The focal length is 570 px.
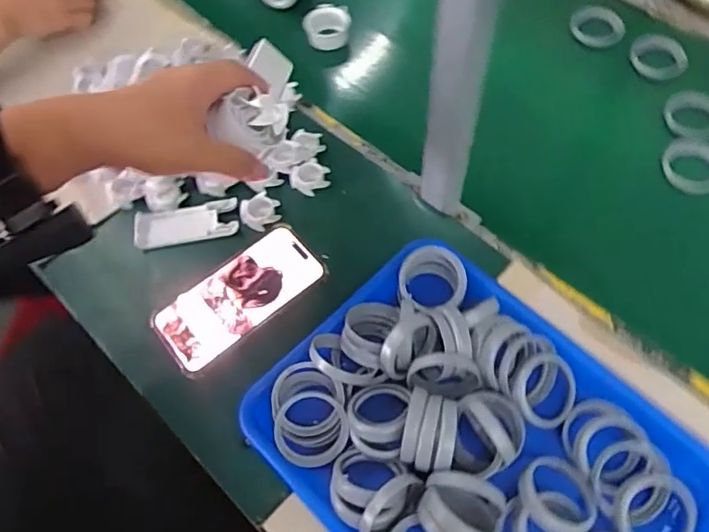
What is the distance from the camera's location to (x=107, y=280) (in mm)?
635

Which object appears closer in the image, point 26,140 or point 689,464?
point 26,140

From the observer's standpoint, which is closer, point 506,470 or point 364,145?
point 506,470

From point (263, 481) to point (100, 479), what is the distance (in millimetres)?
172

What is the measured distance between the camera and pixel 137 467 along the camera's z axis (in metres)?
0.586

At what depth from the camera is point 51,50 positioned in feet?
2.555

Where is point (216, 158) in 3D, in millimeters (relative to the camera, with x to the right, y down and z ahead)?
(-103, -80, 425)

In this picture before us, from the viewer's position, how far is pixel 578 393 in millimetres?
486

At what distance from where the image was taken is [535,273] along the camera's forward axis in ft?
1.829

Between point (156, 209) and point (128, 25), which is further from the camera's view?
point (128, 25)

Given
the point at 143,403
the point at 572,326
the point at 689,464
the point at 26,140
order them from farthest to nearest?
1. the point at 143,403
2. the point at 572,326
3. the point at 689,464
4. the point at 26,140

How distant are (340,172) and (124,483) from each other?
1.297 feet

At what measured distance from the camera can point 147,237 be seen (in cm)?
60.6

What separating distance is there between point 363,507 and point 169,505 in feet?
0.820

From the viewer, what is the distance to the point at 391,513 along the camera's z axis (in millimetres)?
428

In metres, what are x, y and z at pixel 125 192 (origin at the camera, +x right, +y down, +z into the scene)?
(-0.256, -0.082, 0.639)

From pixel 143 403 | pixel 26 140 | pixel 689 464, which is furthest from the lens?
pixel 143 403

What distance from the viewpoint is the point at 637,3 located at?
0.773 metres

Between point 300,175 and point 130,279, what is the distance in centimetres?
22.2

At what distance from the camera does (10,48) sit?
0.759m

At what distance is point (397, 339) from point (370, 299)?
0.069 metres

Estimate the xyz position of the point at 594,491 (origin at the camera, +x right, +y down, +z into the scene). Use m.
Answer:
(0.188, 0.177, 0.449)

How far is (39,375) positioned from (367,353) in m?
0.362
